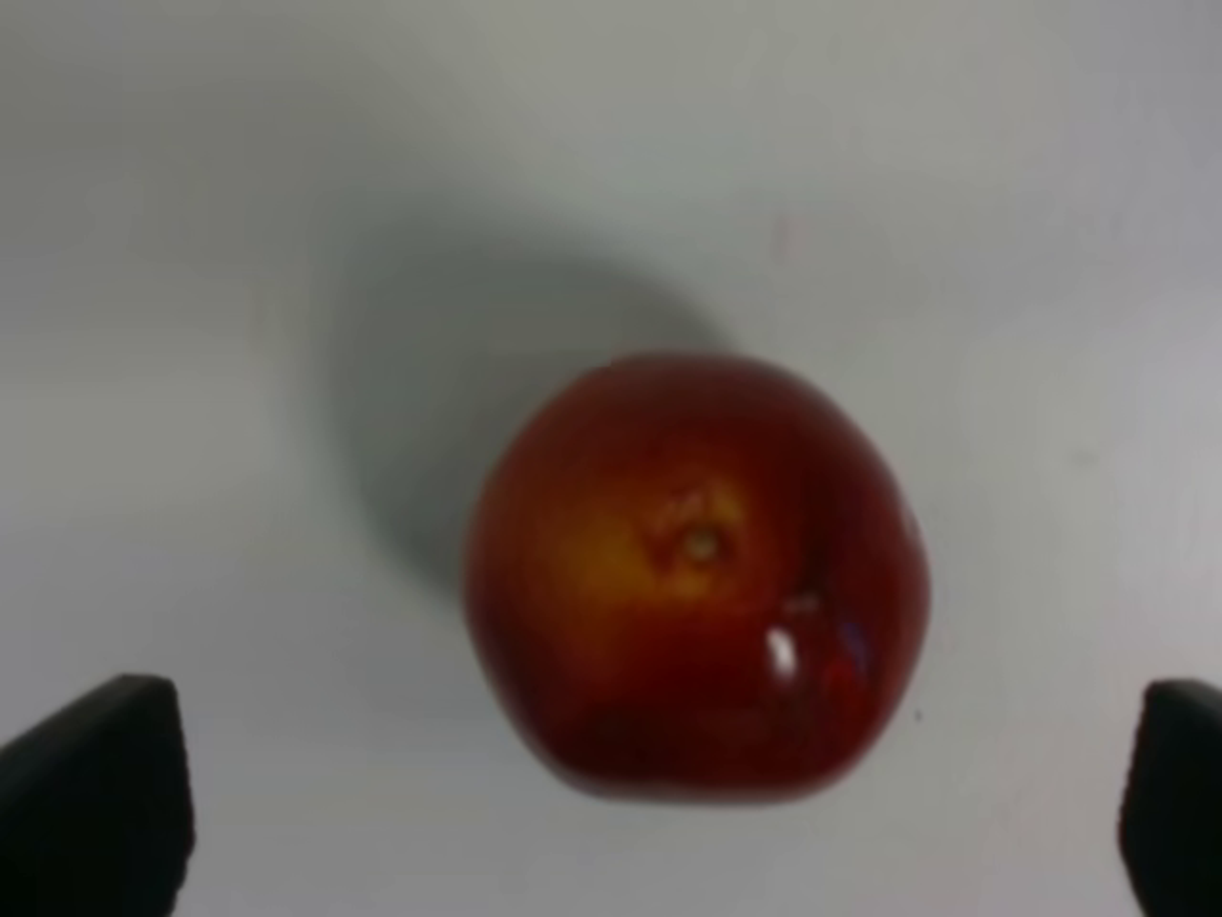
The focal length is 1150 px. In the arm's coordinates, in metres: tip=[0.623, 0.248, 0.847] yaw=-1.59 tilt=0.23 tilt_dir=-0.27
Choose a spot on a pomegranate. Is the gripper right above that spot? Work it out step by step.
Pomegranate: pixel (697, 574)
Where the gripper would land: (635, 664)
Gap right in the image ≈ 0.009 m
Gap up in the image ≈ 0.012 m
Image right, in the arm's axes = (cos(yaw), sin(yaw)) = (cos(-1.59), sin(-1.59)) = (-0.019, -1.000)
Image up, in the arm's axes = (-sin(yaw), cos(yaw)) = (1.000, -0.019)
Move = gap right · image right + gap up · image up = 0.009 · (-0.019, -1.000) + 0.012 · (1.000, -0.019) = (0.012, -0.009) m
New position = tip + move = (0.623, 0.248) + (0.012, -0.009) = (0.635, 0.239) m
Distance to move = √(0.012² + (-0.009)²) = 0.015 m
Lined up (within 0.02 m)? 0.015 < 0.02, so yes
